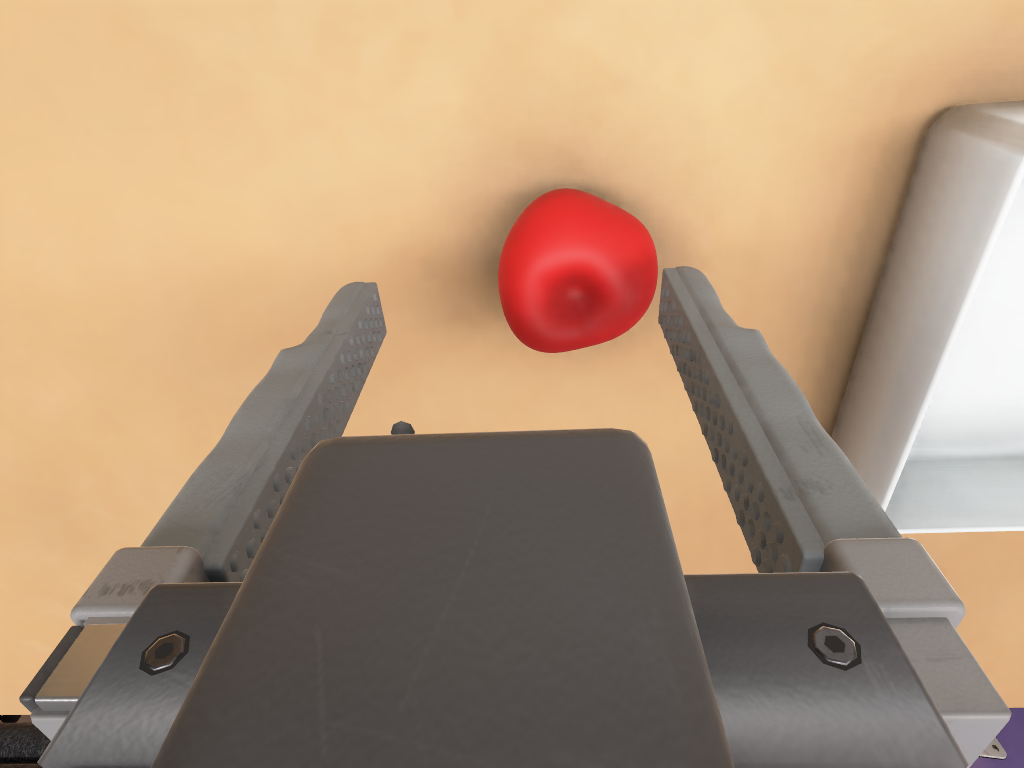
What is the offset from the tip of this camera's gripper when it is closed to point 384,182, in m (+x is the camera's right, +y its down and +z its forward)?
(-0.050, -0.052, 0.049)

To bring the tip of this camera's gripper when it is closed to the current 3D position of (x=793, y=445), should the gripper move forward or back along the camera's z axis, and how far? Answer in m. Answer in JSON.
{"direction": "back", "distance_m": 0.073}

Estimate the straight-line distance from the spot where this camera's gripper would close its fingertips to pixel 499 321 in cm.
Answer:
8.0

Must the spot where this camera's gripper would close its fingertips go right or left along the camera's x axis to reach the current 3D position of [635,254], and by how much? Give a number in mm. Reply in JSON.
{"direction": "right", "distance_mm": 36}

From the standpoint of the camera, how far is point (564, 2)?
0.183 metres

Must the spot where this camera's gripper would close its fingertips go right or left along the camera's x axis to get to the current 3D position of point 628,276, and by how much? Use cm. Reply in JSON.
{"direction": "right", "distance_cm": 3.4}

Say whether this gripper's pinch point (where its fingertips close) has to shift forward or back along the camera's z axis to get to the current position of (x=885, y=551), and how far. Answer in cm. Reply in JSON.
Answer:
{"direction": "back", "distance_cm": 9.3}

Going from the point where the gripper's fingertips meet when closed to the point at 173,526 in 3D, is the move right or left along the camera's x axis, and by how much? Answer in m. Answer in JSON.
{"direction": "left", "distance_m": 0.054}

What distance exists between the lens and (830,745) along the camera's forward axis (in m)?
0.048

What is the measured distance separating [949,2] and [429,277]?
19.7 cm

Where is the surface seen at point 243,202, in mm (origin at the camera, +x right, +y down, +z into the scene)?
(-104, -70, 221)

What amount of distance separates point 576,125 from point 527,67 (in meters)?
0.025

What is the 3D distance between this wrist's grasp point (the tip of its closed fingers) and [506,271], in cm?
2.1

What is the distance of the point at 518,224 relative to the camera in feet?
0.607

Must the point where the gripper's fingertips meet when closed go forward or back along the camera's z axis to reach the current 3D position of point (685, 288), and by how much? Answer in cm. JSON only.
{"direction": "back", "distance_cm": 1.9}

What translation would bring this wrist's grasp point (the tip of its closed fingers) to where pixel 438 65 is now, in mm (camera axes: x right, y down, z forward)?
(-27, -84, 27)

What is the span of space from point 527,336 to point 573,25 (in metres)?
0.102

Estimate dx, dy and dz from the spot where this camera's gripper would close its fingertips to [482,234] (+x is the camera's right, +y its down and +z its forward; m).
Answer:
(-0.014, -0.035, 0.059)

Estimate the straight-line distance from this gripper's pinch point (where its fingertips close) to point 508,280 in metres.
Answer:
0.019

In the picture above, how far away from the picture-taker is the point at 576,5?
0.601ft
